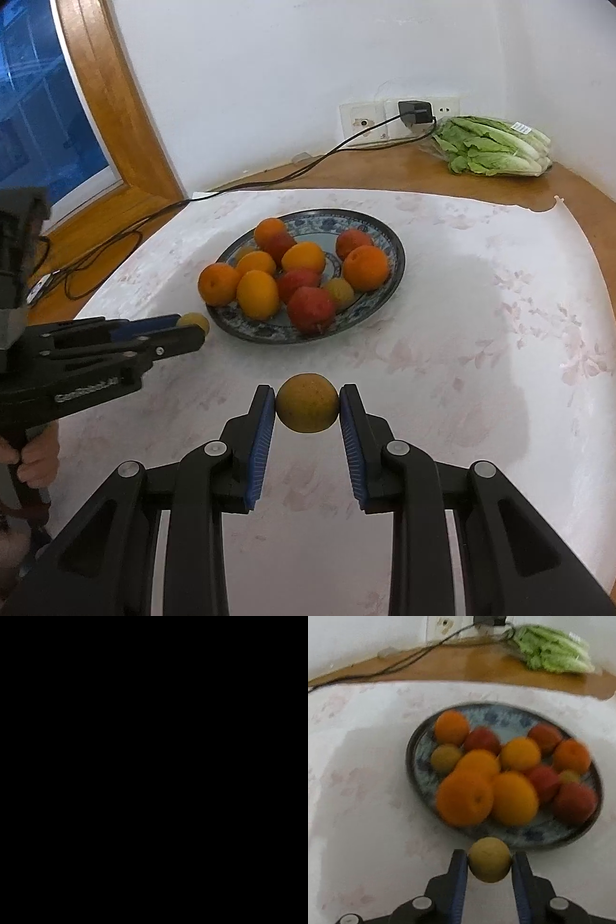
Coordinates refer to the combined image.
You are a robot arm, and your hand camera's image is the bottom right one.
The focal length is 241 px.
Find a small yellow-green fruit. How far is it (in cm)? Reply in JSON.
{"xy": [489, 859], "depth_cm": 11.7}
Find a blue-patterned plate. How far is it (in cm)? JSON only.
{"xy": [538, 839], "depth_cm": 16.6}
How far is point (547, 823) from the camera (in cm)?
18.2
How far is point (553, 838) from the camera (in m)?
0.166
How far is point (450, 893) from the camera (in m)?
0.087
